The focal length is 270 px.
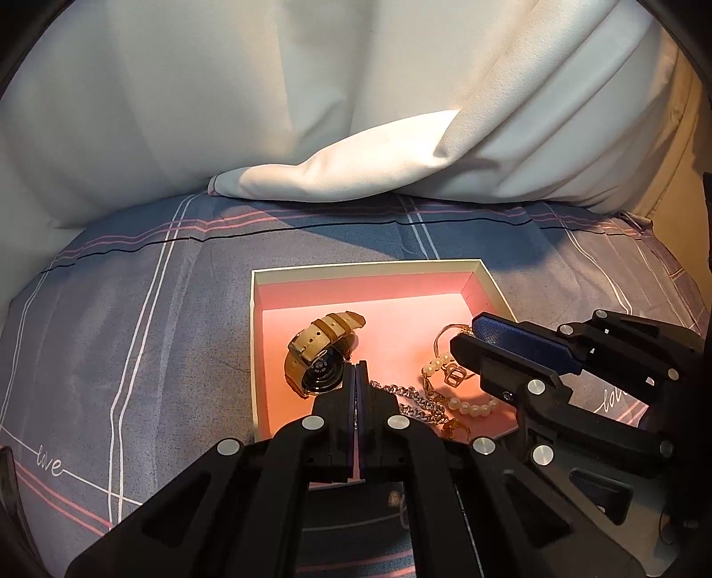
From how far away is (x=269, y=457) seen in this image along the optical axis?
0.06m

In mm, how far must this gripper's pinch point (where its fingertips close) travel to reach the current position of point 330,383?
65

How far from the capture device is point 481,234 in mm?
317

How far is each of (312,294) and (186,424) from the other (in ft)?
0.48

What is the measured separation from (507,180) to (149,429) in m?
0.42

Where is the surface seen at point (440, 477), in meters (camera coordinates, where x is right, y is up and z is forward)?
(0.020, -0.043, 0.054)

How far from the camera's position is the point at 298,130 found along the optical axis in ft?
0.93

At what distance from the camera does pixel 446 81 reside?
186 mm

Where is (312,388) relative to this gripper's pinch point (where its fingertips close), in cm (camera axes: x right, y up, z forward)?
(-3.0, -2.8, 5.3)

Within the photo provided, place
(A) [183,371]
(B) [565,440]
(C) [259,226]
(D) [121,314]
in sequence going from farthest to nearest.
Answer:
1. (C) [259,226]
2. (D) [121,314]
3. (A) [183,371]
4. (B) [565,440]

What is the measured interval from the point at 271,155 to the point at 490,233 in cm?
30.0

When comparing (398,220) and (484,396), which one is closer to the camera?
(484,396)

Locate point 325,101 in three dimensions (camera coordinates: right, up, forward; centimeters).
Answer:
(-3.6, 23.7, 26.3)

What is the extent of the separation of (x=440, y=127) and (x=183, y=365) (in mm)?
290

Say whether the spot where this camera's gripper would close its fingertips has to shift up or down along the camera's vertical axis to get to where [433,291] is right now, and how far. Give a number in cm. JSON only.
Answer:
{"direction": "up", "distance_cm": 4.2}

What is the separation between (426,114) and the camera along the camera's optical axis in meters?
0.20

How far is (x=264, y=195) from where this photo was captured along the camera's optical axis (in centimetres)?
29.1

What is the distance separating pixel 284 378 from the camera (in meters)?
0.19

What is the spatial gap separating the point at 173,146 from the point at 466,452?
37.5cm

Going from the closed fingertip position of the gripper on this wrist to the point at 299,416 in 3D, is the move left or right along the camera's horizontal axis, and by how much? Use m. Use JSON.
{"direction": "left", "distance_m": 0.039}

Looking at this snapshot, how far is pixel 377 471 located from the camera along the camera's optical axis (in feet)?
0.21

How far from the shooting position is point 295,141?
11.64 inches

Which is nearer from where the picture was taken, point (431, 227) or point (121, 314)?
point (121, 314)

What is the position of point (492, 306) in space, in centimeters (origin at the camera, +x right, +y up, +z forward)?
(12.0, -0.6, 22.0)

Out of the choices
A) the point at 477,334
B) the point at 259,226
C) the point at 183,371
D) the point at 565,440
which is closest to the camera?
the point at 565,440

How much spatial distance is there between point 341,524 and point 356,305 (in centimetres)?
17.7
